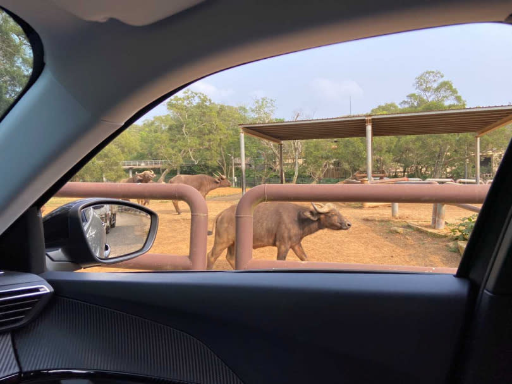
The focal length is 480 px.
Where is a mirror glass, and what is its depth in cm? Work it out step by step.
Pixel: (115, 229)
Opposite edges: (83, 227), (148, 231)
Size in the image = sqrt((148 - 83)^2 + (231 - 227)^2) = 65 px
Physical size: about 15.6 cm
Depth = focal length * physical size / size in the image = 480 * 15.6 / 65 = 115.2 cm
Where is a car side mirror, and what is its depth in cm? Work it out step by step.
Pixel: (97, 233)
Opposite edges: (45, 241), (157, 224)
Size in the image = sqrt((157 - 45)^2 + (241 - 224)^2) = 113 px
Physical size: about 23.5 cm
Depth = focal length * physical size / size in the image = 480 * 23.5 / 113 = 99.8 cm
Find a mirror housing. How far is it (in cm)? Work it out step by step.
Pixel: (76, 238)
Opposite edges: (45, 242), (157, 223)
Size in the image = sqrt((157 - 45)^2 + (242 - 223)^2) = 114 px
Physical size: about 21.9 cm
Depth = focal length * physical size / size in the image = 480 * 21.9 / 114 = 92.2 cm
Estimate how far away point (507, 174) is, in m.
0.836
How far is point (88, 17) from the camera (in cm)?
76.1
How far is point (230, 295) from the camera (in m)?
0.944
